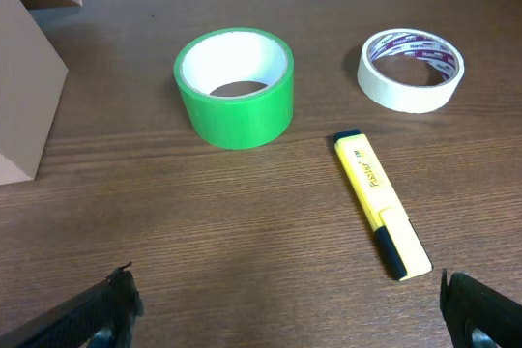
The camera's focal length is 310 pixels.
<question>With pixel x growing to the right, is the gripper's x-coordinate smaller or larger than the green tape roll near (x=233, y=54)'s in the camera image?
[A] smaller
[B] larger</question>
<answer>B</answer>
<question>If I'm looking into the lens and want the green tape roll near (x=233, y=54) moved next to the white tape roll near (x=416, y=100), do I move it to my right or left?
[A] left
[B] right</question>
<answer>A</answer>
